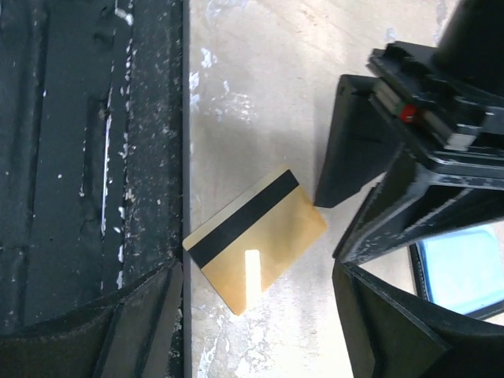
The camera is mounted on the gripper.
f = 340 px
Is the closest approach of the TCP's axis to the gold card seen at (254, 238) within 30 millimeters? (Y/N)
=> N
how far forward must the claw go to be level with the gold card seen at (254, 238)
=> 4.0 centimeters
